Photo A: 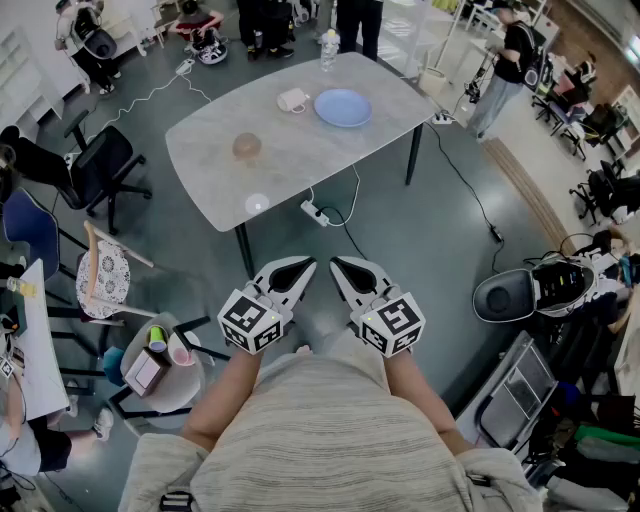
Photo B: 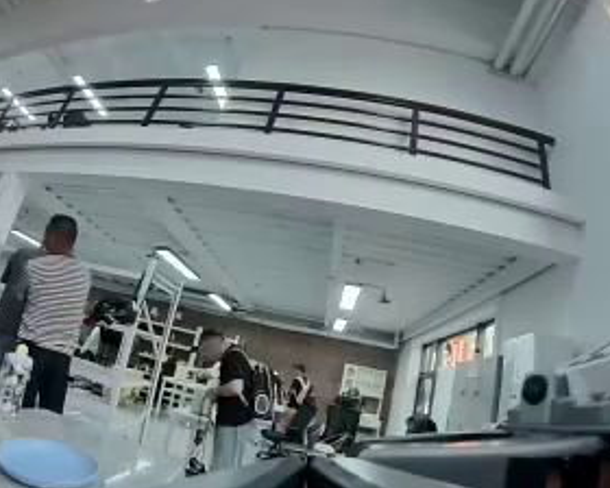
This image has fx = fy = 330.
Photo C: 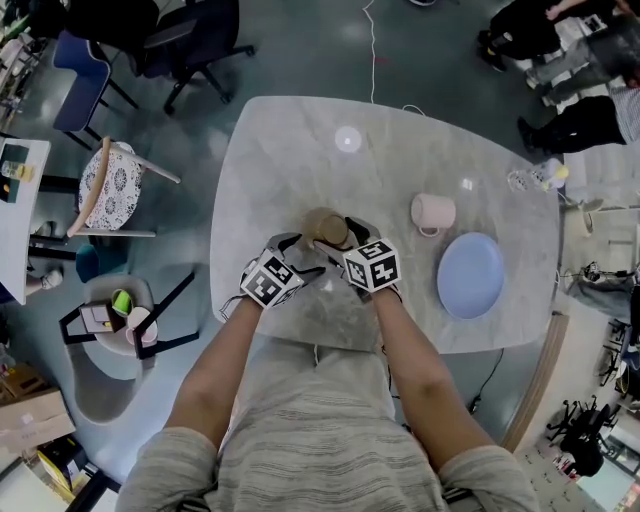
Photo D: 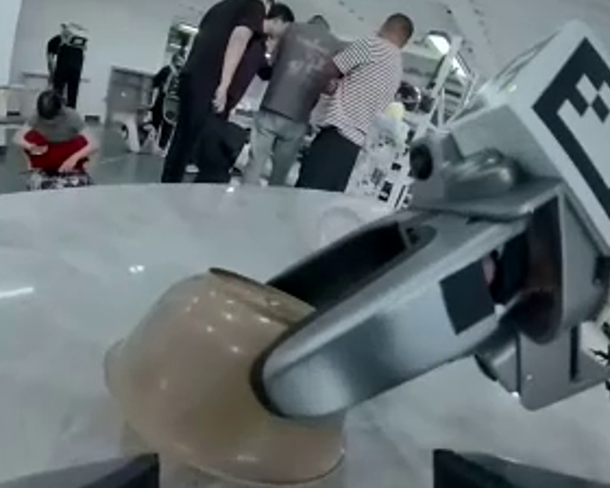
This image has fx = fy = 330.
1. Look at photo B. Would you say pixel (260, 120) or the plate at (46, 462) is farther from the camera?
Pixel (260, 120).
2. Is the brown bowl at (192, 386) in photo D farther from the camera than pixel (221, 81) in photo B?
Nope.
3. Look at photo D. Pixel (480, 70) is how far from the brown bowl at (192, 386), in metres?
~4.86 metres.
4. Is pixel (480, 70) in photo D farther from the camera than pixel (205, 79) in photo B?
Yep.
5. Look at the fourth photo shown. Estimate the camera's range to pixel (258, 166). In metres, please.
~2.35 metres.
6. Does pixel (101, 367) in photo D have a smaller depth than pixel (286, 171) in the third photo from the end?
Yep.
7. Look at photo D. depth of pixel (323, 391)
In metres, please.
~0.10 metres.
